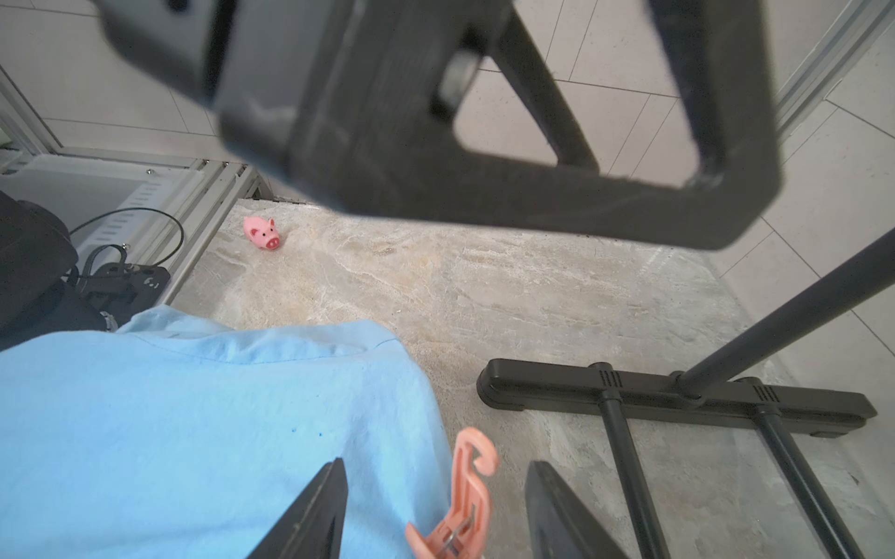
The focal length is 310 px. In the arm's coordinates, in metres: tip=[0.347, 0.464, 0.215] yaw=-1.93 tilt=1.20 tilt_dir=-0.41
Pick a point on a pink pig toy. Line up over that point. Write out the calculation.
Pink pig toy: pixel (261, 232)
Spot straight below the gripper: (399, 551)
Gap right in the image ≈ -0.204 m
Gap up in the image ≈ 0.299 m
Image right, in the arm's axes = (cos(yaw), sin(yaw)) = (cos(-1.93), sin(-1.93)) = (-0.352, -0.936)
Image up, in the arm's axes = (-sin(yaw), cos(yaw)) = (0.936, -0.352)
Move = gap right × image right + gap up × image up = -0.204 × (-0.352, -0.936) + 0.299 × (0.936, -0.352) = (0.352, 0.086) m
Goal = tip + move = (0.347, 0.464) + (0.352, 0.086) = (0.699, 0.550) m
Distance to move = √(0.352² + 0.086²) = 0.362 m
Already lined up (within 0.02 m)? 0.362 ≥ 0.02, so no
